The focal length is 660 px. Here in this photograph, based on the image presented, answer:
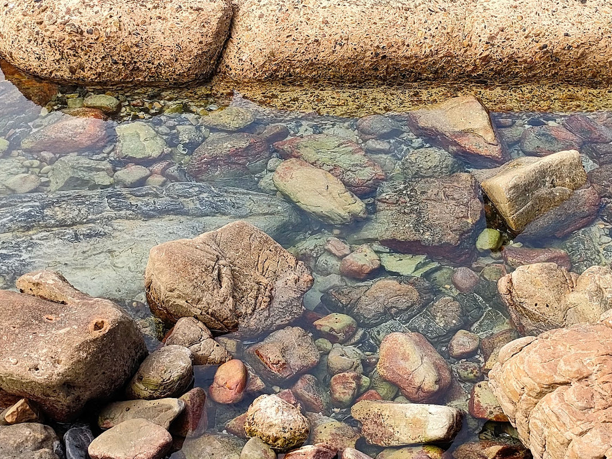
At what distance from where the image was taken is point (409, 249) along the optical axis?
17.1ft

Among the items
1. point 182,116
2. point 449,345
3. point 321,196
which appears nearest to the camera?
point 449,345

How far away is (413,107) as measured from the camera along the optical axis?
6582mm

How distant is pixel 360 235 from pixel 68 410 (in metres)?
2.52

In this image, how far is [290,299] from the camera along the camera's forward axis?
4767 millimetres

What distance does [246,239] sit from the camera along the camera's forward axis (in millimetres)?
4871

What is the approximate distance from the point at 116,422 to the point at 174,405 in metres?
0.34

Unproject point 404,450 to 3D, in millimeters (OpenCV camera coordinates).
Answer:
(577, 1281, 3887)

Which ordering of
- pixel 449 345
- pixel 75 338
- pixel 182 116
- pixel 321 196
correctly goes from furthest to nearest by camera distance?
pixel 182 116, pixel 321 196, pixel 449 345, pixel 75 338

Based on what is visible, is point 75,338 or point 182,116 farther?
point 182,116

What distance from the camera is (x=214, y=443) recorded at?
3901mm

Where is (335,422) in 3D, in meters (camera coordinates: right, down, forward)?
(0.18, 1.16, 4.05)

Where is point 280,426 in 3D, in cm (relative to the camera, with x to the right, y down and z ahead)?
(-15, 113, 386)

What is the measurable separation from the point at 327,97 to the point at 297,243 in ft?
6.77

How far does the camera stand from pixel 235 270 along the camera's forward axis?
4.67 m

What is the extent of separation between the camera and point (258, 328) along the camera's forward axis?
4.60 meters

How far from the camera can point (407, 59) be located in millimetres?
6669

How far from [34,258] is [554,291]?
12.4ft

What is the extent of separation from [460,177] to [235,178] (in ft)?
6.48

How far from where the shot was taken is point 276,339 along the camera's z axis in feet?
14.7

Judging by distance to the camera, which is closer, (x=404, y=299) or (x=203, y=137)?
(x=404, y=299)

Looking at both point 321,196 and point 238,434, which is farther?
point 321,196

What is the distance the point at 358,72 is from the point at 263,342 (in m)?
3.36
